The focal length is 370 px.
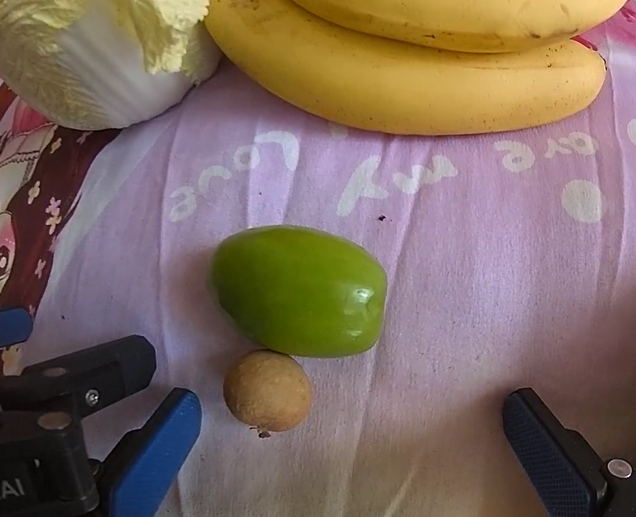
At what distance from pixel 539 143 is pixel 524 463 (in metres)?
0.114

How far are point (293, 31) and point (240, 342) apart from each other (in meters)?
0.107

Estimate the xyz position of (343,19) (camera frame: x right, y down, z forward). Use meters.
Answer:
(0.006, -0.078, 0.100)

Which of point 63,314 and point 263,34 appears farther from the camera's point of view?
point 63,314

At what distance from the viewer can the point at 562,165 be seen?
0.372 feet

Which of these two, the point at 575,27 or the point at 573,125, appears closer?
the point at 575,27

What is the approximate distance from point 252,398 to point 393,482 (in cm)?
5.0

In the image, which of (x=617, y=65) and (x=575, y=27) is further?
(x=617, y=65)

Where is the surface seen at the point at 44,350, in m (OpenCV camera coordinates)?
(-0.130, 0.040, 0.132)

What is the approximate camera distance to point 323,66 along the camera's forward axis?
0.366 feet

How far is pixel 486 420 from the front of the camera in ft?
0.307

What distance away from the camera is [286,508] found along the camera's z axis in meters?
0.097

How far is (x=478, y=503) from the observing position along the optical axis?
8.6 cm

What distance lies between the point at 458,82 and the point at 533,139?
40 millimetres

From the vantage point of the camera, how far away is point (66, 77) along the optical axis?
0.099m

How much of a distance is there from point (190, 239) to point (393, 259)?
74 mm

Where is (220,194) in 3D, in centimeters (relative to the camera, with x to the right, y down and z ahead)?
(-3.7, -2.4, 13.3)

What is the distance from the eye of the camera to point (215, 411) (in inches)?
4.35

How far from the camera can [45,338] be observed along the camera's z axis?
0.439 ft

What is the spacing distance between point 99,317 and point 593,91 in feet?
0.750

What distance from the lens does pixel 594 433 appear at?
0.083 metres
